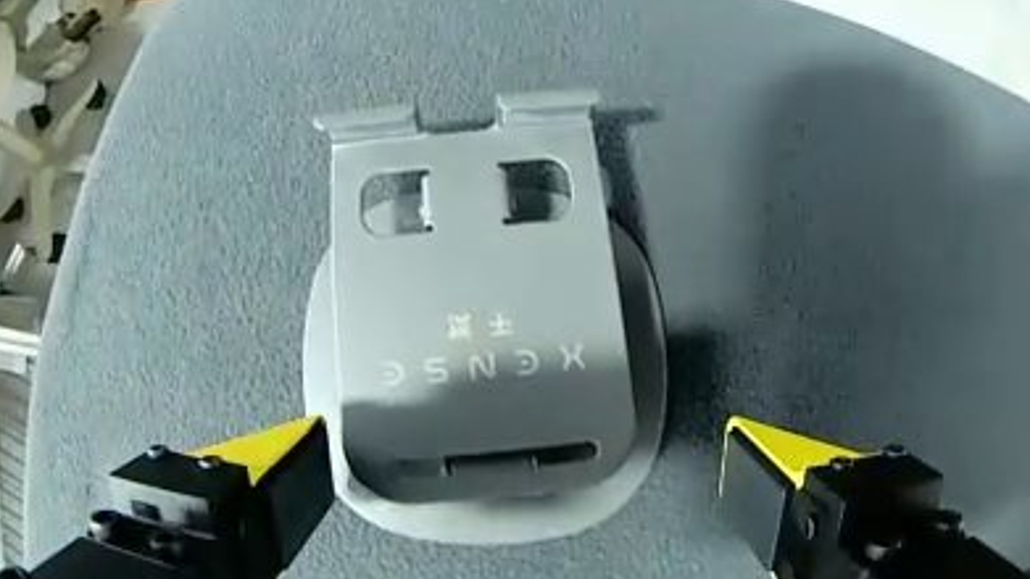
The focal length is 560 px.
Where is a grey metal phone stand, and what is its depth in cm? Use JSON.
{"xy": [483, 322], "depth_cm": 10.6}
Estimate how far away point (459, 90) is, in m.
0.139
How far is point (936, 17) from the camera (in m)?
1.114
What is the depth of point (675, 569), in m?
0.109
